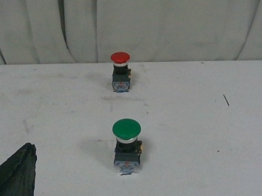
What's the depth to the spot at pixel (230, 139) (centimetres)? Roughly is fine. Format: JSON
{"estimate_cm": 49}

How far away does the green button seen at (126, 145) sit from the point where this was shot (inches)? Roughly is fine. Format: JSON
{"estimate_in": 16}

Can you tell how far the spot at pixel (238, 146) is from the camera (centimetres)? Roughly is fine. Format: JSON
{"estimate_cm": 47}

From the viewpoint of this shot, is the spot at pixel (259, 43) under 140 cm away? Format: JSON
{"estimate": true}

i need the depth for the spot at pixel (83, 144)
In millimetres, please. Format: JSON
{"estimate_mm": 480}

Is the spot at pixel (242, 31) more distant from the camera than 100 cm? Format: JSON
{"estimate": false}

